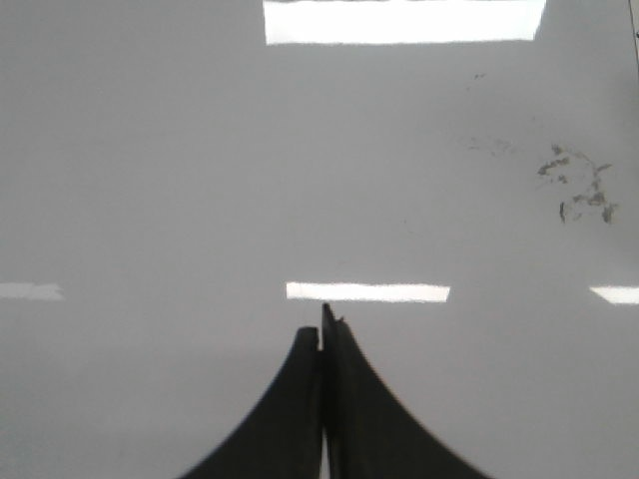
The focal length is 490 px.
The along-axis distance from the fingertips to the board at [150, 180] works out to 251 mm.
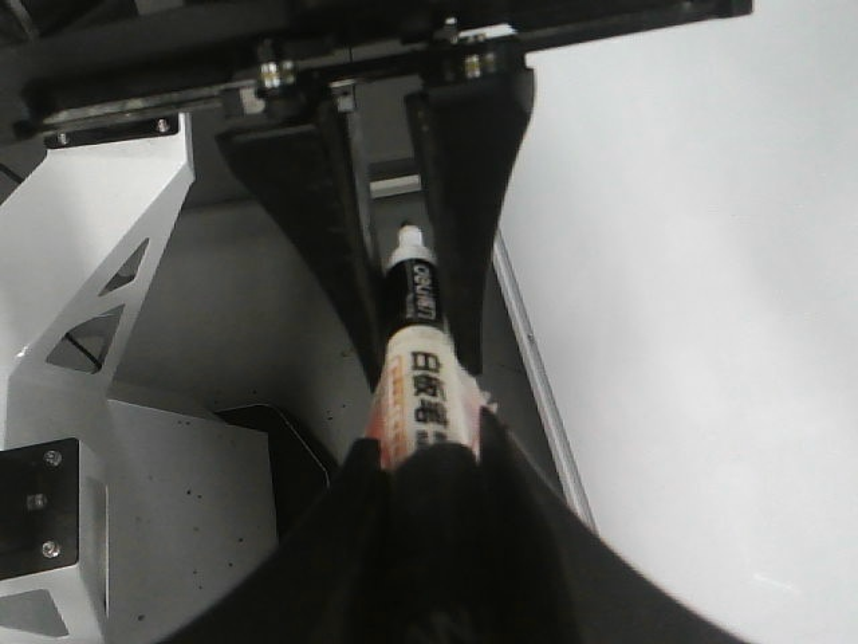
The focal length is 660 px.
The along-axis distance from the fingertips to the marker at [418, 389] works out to 12 mm.
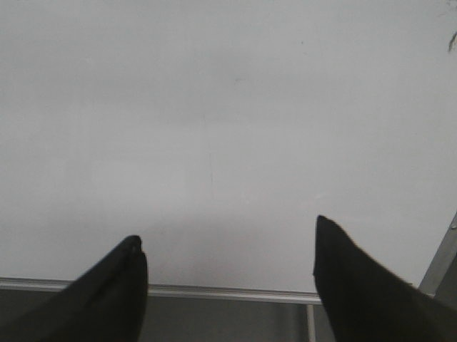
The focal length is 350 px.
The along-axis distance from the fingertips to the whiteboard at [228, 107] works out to 191 mm.
